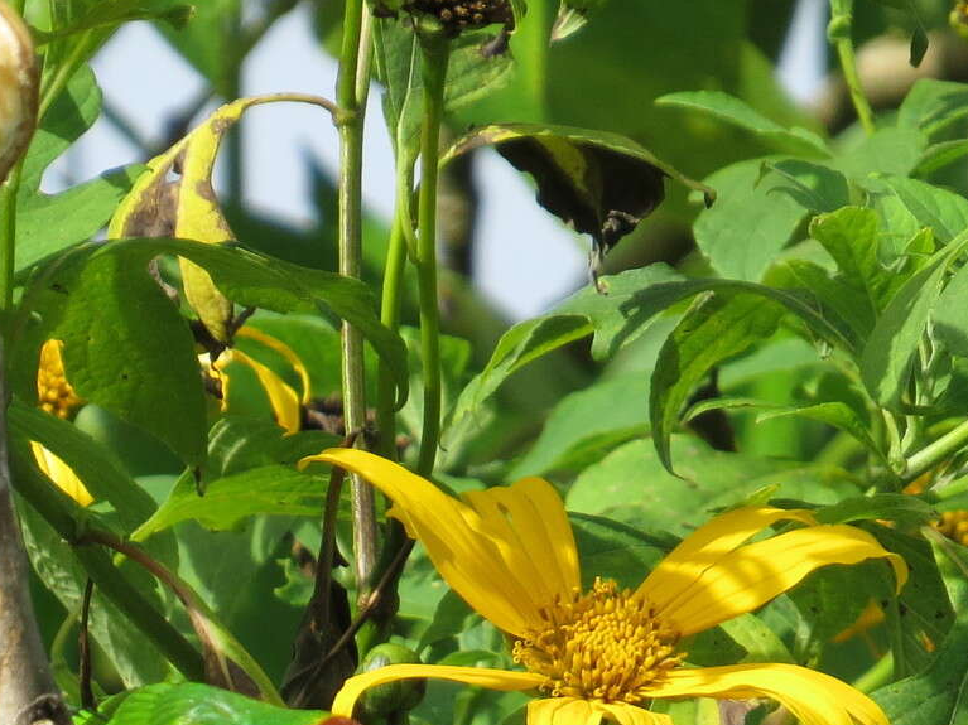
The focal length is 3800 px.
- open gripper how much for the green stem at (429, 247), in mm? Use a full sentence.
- The real-world width of the green stem at (429, 247) is close to 4 mm.
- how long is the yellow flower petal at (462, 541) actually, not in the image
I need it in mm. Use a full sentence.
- Along its longest axis, the yellow flower petal at (462, 541) measures 50 mm.
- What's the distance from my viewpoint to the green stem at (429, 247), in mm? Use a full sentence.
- The distance between the lens and the green stem at (429, 247) is 714 mm.
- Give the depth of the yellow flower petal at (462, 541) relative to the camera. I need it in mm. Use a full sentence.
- Seen from the camera, the yellow flower petal at (462, 541) lies at a depth of 693 mm.
